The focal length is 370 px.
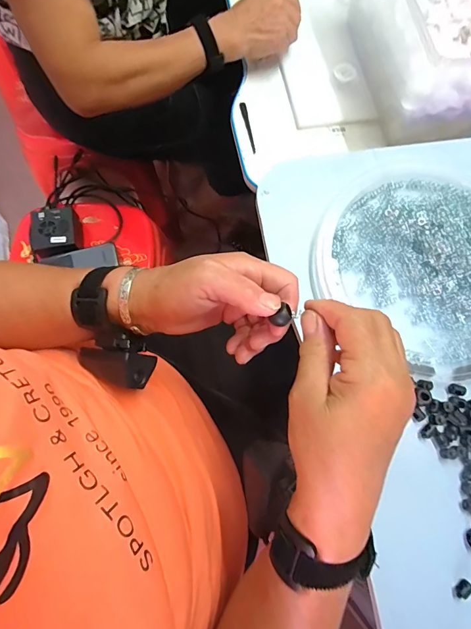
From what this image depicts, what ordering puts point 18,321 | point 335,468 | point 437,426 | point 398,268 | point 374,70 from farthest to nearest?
1. point 374,70
2. point 398,268
3. point 437,426
4. point 18,321
5. point 335,468

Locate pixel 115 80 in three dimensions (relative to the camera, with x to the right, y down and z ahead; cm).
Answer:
(-15.4, -30.1, 47.0)

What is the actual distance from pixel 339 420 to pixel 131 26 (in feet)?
2.211

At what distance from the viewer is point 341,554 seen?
21.6cm

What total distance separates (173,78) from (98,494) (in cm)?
51.3

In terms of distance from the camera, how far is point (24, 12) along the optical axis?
16.10 inches

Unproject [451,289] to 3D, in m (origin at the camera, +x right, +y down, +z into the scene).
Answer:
(0.220, -0.025, 0.372)

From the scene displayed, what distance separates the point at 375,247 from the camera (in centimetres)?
38.6

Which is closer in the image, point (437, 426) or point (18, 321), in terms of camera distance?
point (18, 321)

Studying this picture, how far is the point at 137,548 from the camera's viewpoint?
21.3 cm

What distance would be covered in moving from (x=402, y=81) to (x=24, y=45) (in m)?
0.567

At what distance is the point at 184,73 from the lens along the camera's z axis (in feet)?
1.647

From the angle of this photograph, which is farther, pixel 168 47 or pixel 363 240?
pixel 168 47

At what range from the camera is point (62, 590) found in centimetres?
17.4

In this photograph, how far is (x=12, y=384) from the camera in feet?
0.719

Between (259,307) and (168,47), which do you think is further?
(168,47)

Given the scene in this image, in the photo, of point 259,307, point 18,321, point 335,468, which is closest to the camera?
point 335,468

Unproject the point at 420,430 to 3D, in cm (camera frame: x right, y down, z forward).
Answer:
(17.5, 11.0, 34.7)

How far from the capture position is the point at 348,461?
205 millimetres

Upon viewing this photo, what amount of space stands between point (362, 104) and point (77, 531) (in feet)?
1.953

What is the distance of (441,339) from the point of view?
368mm

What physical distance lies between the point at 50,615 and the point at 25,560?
0.085ft

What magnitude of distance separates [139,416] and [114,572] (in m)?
0.126
